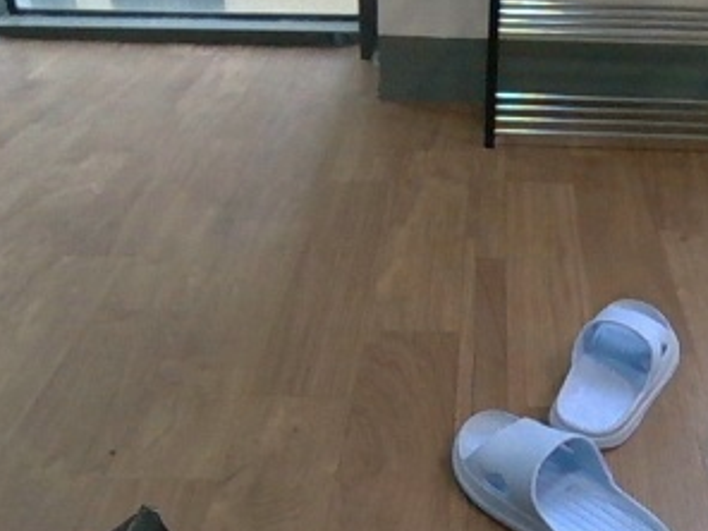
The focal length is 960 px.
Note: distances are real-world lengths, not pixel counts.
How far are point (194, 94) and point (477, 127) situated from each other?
1.784 ft

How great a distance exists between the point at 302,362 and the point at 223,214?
396 millimetres

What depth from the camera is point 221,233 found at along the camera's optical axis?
4.261ft

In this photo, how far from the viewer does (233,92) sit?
1.842 m

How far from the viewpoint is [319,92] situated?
182.8cm

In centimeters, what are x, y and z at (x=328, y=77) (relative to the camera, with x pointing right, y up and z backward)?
(-4.4, 36.0, -190.2)

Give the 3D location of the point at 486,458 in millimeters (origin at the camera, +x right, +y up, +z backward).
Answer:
(116, -169, -823)

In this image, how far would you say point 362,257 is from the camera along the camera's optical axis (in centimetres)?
122.2

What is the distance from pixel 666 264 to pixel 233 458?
603mm

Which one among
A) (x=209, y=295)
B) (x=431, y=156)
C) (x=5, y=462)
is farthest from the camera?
(x=431, y=156)

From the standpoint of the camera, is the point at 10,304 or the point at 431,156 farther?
the point at 431,156

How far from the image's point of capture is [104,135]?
5.423 ft

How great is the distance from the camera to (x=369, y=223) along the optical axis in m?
1.308

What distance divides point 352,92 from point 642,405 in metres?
1.062

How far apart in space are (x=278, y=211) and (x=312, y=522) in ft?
2.046

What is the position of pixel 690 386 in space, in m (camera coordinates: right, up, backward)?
(0.344, -0.123, -0.941)

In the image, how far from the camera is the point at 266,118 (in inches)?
66.96

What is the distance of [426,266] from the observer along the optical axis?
1.188 metres

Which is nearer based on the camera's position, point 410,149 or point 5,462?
point 5,462

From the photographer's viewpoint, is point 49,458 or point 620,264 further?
point 620,264

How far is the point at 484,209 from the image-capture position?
4.368 ft

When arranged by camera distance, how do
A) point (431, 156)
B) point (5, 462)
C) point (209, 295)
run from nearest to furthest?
point (5, 462) < point (209, 295) < point (431, 156)

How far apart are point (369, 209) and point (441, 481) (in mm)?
577
